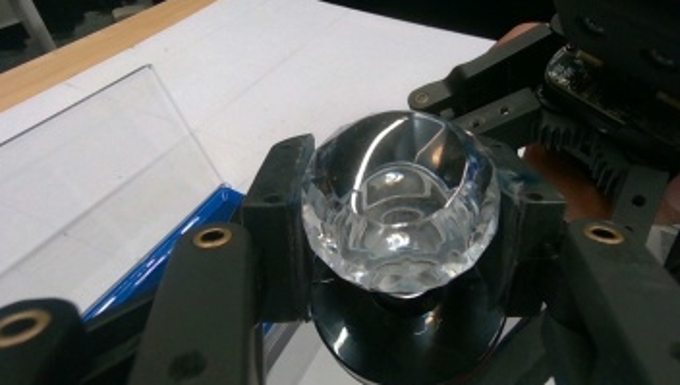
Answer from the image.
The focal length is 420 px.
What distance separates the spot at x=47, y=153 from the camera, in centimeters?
19.9

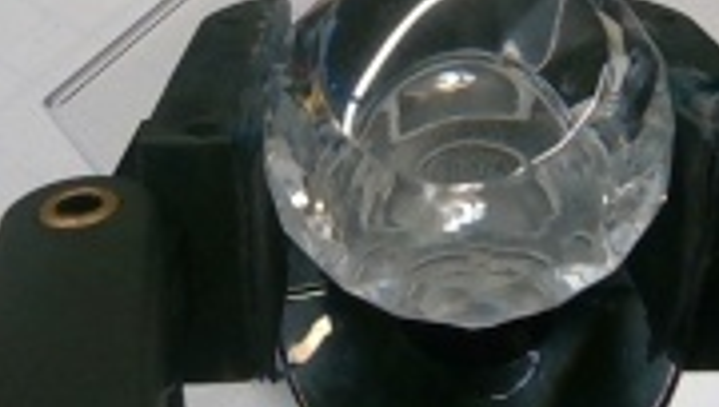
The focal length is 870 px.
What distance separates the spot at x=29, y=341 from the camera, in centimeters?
6.4

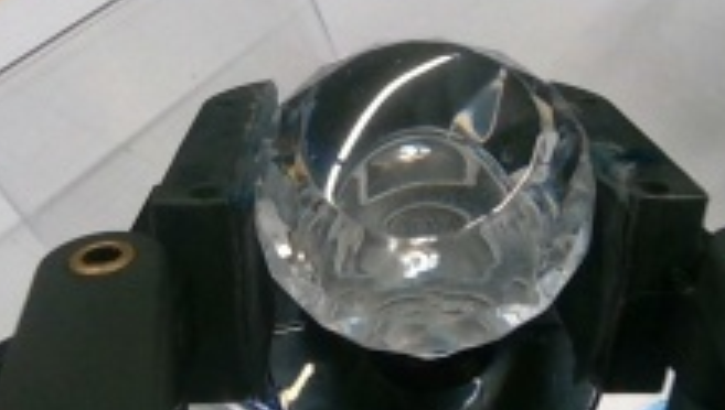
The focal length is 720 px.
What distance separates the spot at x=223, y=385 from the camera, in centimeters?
8.7

